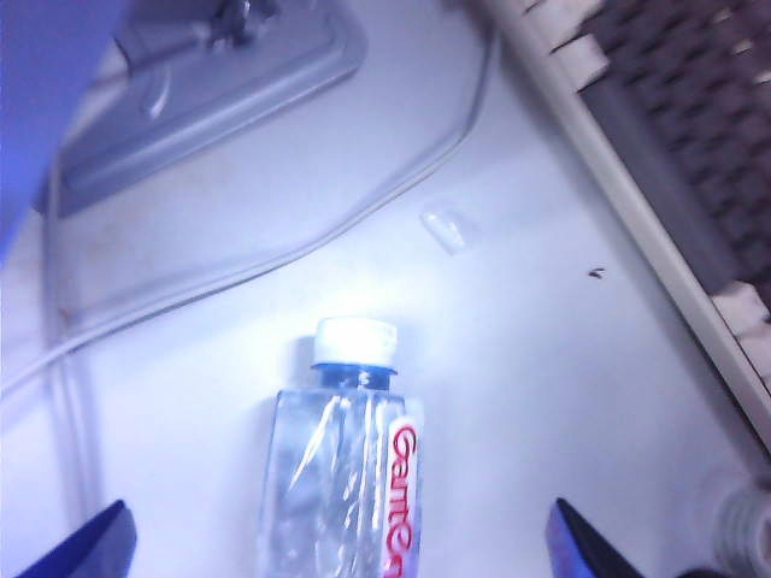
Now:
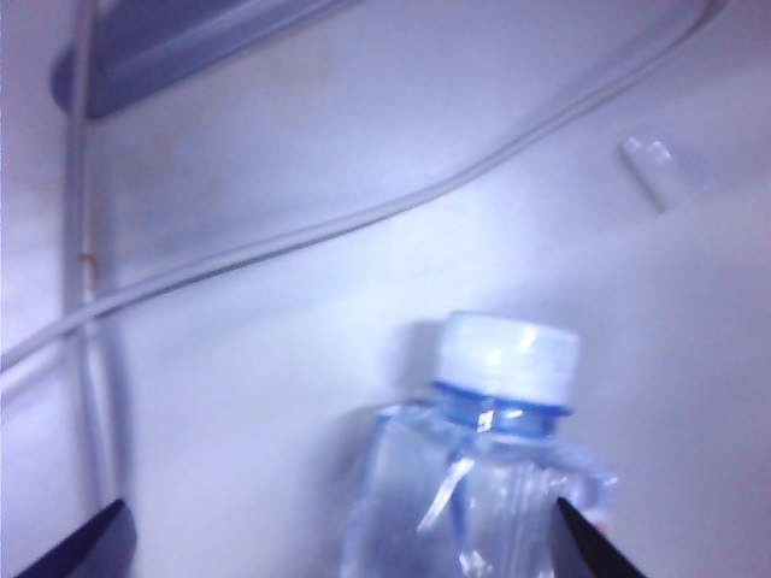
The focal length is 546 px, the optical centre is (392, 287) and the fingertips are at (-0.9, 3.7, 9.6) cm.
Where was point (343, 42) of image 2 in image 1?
[238, 157]
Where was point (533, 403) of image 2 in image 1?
[372, 366]
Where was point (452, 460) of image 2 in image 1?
[327, 404]
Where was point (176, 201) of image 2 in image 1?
[123, 267]
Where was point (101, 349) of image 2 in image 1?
[75, 375]
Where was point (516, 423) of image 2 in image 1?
[364, 381]
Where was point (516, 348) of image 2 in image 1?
[356, 332]
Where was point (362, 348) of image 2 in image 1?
[261, 358]
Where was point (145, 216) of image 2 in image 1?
[101, 279]
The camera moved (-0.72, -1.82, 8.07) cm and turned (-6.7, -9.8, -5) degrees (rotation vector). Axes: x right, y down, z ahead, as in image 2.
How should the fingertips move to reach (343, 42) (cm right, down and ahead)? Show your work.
Match in image 1: (238, 157)
Lens distortion: small
With the camera's turn undone = (238, 157) rotated by (6.7, 9.8, 5) degrees = (346, 83)
Parallax in y = 83 - 42 = 41 px
Pixels from centre = 83 - 287 = -204 px
Depth = (focal length · move down - pixels from centre · move ahead) / parallax = (546 · (-1.82) - (-204) · 8.07) / 41 = (-993.72 - (-1646.28)) / 41 = 652.56 / 41 = 15.9 cm
Right of the camera = (x - centre x) · depth / focal length = (343 - 392) · 15.9 / 546 = -1.4 cm
Down from the camera = (y - centre y) · depth / focal length = (42 - 287) · 15.9 / 546 = -7.1 cm
Offset = (right, down, depth) - fingertips = (-1.4, -7.1, 15.9) - (-0.9, 3.7, 9.6) = (-0.5, -10.8, 6.3) cm
If I closed now, would that point be between the fingertips? no
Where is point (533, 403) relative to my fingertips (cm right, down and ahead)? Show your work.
Match in image 1: (372, 366)
Lens distortion: small
With the camera's turn undone = (372, 366) rotated by (6.7, 9.8, 5) degrees = (462, 304)
Parallax in y = 304 - 403 = -99 px
Pixels from centre = 304 - 287 = 17 px
Depth = (focal length · move down - pixels from centre · move ahead) / parallax = (546 · (-1.82) - 17 · 8.07) / (-99) = (-993.72 - 137.19) / (-99) = -1130.91 / (-99) = 11.4 cm
Right of the camera = (x - centre x) · depth / focal length = (533 - 392) · 11.4 / 546 = 2.9 cm
Down from the camera = (y - centre y) · depth / focal length = (403 - 287) · 11.4 / 546 = 2.4 cm
Offset = (right, down, depth) - fingertips = (2.9, 2.4, 11.4) - (-0.9, 3.7, 9.6) = (3.8, -1.3, 1.8) cm
If I closed now, would that point be between the fingertips? no
